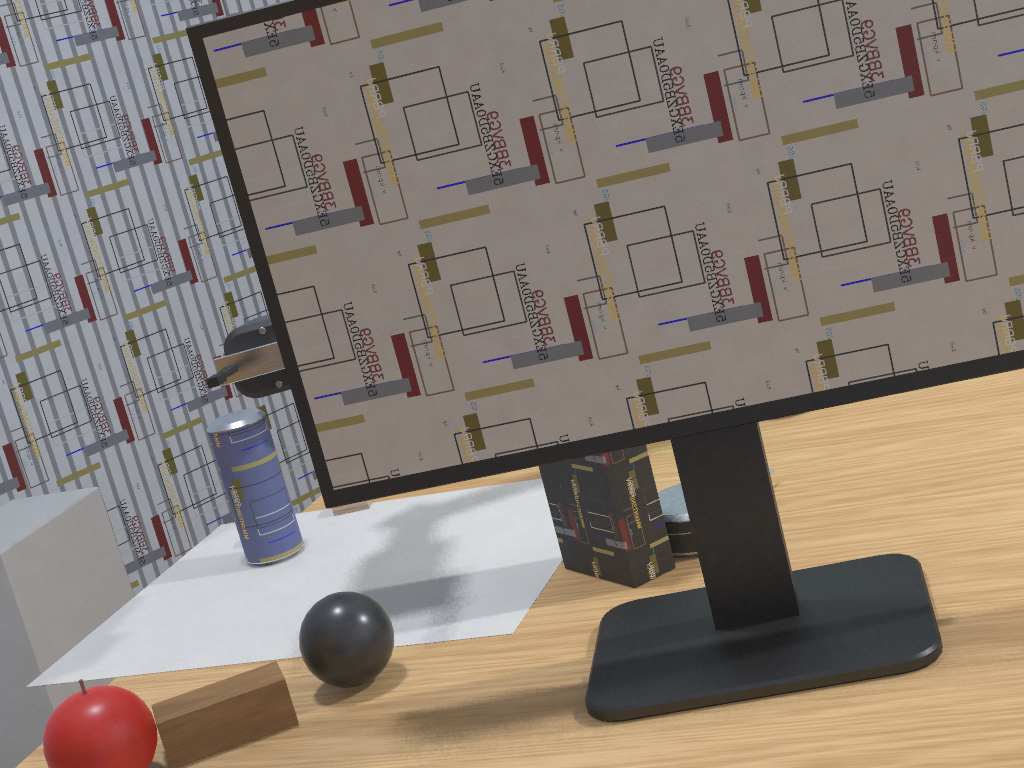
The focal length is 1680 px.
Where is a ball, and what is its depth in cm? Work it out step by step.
Position in the image: (346, 639)
Edge pixels: (346, 591), (346, 687)
Span in the image = 687 − 591 = 96 px
True span ≈ 6.6 cm
Distance from the camera = focal length × true span / span in the image = 1680 × 6.6 / 96 = 115.5 cm
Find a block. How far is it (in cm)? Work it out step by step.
Position in the image: (224, 714)
Edge pixels: (160, 737), (288, 692)
Span in the image = √((288 − 160)² + (737 − 692)²) = 136 px
True span ≈ 8.9 cm
Distance from the camera = focal length × true span / span in the image = 1680 × 8.9 / 136 = 109.9 cm
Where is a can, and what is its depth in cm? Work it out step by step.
Position in the image: (255, 487)
Edge pixels: (233, 412), (278, 562)
Span in the image = √((278 − 233)² + (562 − 412)²) = 157 px
True span ≈ 13.9 cm
Distance from the camera = focal length × true span / span in the image = 1680 × 13.9 / 157 = 148.7 cm
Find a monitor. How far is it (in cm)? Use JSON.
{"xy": [635, 269], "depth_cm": 102.4}
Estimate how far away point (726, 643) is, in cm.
106.7
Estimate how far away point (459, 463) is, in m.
1.072
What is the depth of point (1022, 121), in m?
0.970
